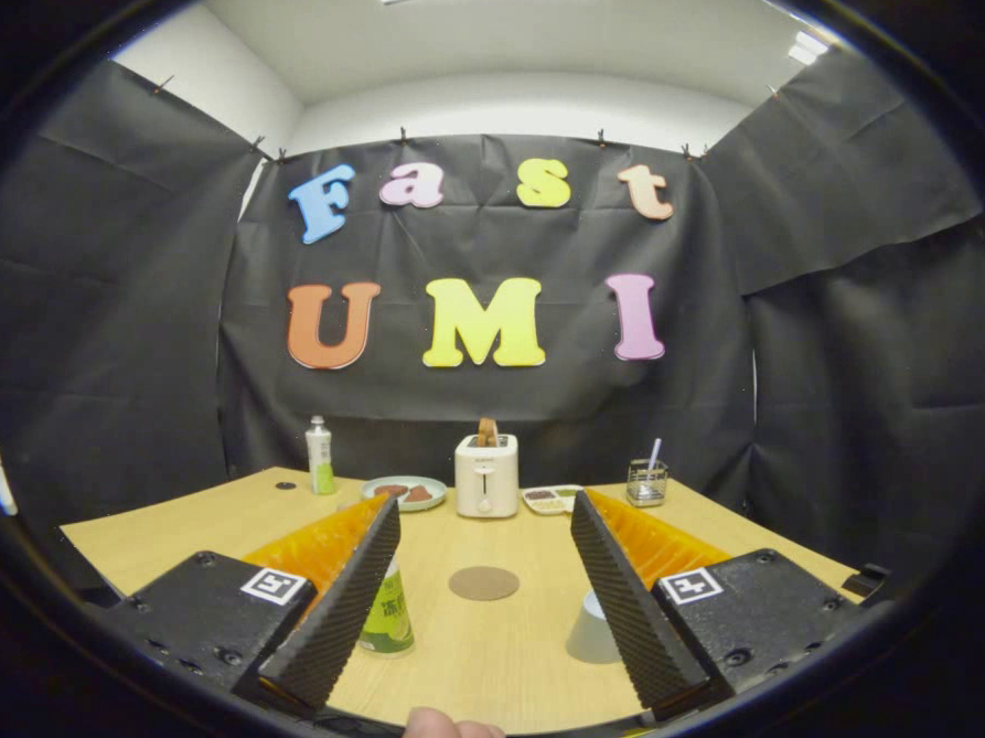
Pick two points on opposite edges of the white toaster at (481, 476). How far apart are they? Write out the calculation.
Physical span ≈ 12.3 cm
Edges: (454, 476), (517, 476)
Apparent span = 517 - 454 = 63 px
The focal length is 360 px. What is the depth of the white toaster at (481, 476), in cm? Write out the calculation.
Depth = focal length · physical span / apparent span = 360 · 12.3 / 63 = 70.3 cm
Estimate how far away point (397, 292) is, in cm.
103.5
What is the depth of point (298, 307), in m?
1.030
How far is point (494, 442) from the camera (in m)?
0.714
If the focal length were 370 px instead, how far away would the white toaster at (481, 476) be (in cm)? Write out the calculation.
Depth = focal length · physical span / apparent span = 370 · 12.3 / 63 = 72.2 cm
